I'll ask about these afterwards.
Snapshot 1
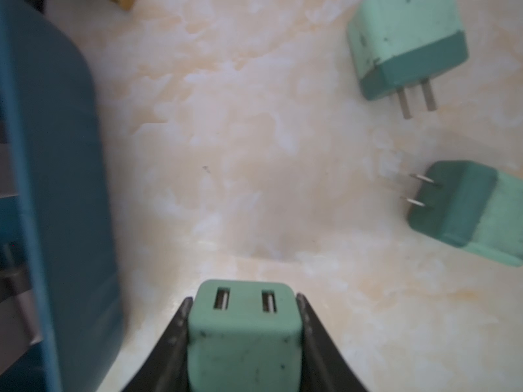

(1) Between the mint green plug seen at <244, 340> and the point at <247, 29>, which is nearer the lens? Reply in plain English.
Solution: The mint green plug seen at <244, 340> is closest.
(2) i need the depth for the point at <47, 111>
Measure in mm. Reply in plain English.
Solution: The camera is 84 millimeters from the point at <47, 111>.
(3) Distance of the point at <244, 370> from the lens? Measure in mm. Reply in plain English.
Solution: The camera is 65 millimeters from the point at <244, 370>.
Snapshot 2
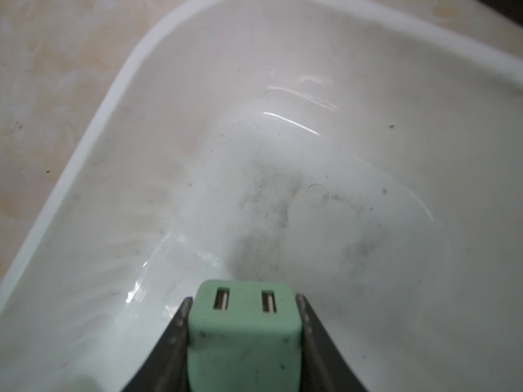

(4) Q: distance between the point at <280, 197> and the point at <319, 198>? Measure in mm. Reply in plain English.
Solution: Approximately 21 millimeters.
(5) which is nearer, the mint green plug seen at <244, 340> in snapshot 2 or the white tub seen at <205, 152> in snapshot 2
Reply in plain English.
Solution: The mint green plug is closest.
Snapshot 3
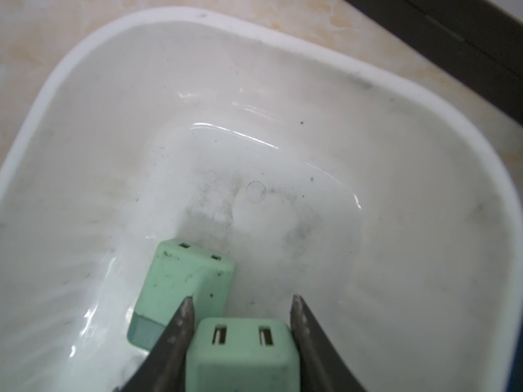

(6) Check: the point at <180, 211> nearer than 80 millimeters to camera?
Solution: no
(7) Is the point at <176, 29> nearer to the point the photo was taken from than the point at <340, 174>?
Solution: yes
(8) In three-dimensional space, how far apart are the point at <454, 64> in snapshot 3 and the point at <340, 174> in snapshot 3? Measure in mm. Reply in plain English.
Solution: Looks like 99 millimeters.
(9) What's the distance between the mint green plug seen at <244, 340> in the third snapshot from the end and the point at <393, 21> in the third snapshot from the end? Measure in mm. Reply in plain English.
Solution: The distance is about 136 millimeters.
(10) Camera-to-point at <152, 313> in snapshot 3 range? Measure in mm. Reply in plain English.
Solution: Looks like 90 millimeters.
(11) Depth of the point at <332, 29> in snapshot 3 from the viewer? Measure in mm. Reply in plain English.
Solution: The point at <332, 29> in snapshot 3 sits about 150 millimeters away.
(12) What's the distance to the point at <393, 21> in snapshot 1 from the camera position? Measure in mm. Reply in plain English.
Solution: The point at <393, 21> in snapshot 1 sits about 104 millimeters away.
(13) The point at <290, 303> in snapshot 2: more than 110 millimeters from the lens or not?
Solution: no
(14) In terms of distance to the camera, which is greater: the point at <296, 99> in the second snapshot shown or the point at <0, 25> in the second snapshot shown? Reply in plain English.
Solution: The point at <0, 25> in the second snapshot shown sits farther back.
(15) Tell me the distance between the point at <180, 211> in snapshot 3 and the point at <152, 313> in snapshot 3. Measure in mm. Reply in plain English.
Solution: I'd say 53 millimeters.
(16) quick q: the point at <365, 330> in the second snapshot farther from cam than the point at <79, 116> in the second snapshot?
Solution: no
